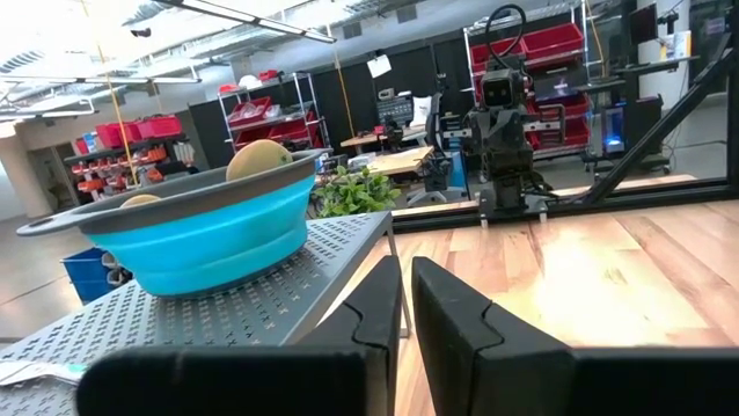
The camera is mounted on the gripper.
how far away is the spot at 126,147 from the camera in this shot
(in m)
2.49

the camera and the spot at 621,210 less than 0.9 meters apart?
yes

How far does the camera sit from the spot at 162,107 (m)?
4.84

Which is the more faraway one, the spot at 588,264 or the spot at 107,112?
spot at 107,112

Okay, the spot at 533,257 versus the spot at 24,191: which one's closer to the camera?
spot at 533,257

I need the actual distance from the spot at 533,257 to the spot at 126,147, not the on-screen one. (in m)
2.71

